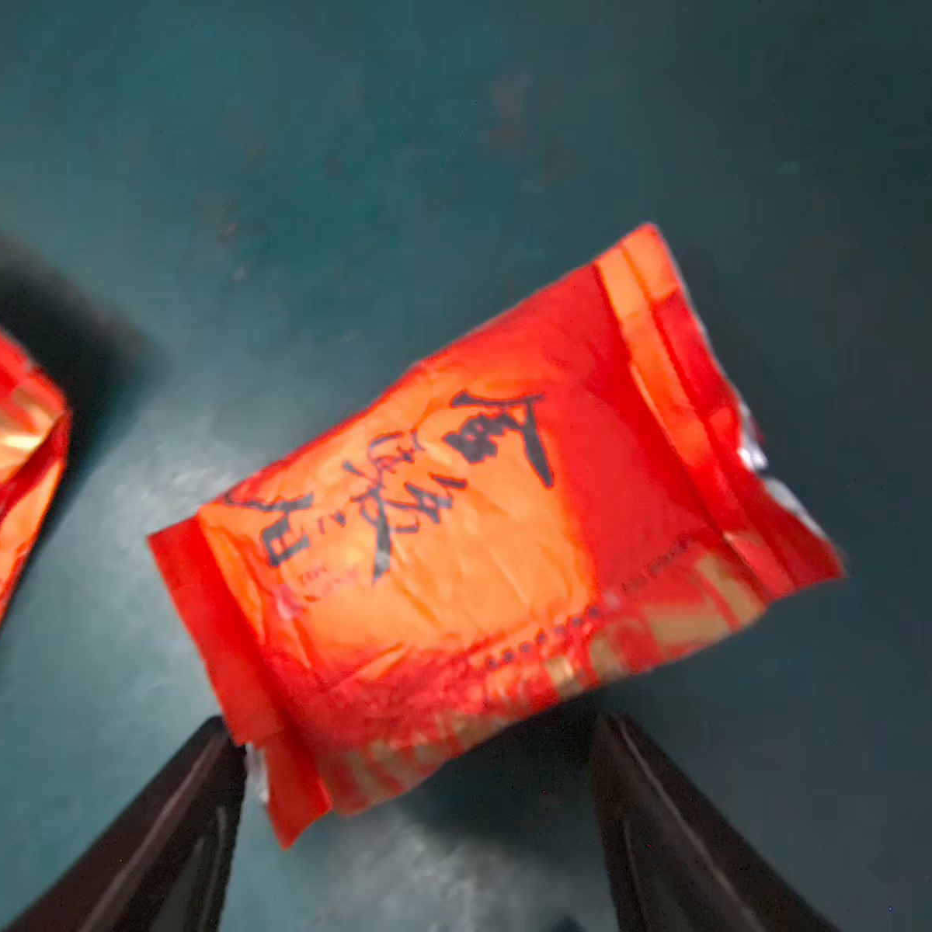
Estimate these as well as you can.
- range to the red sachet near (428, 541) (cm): 8.0
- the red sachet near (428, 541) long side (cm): 9.1
